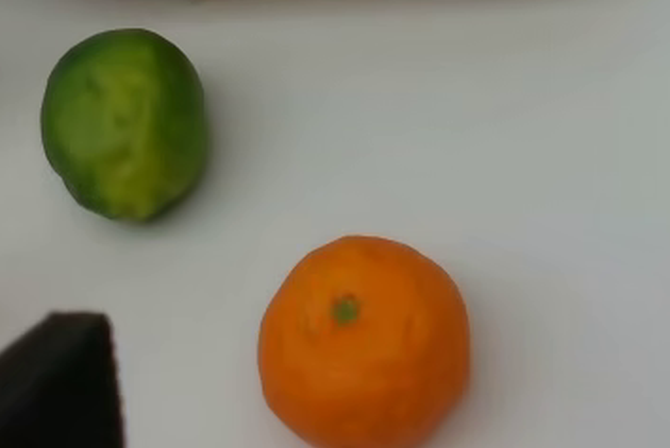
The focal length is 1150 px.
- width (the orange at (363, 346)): 3 inches
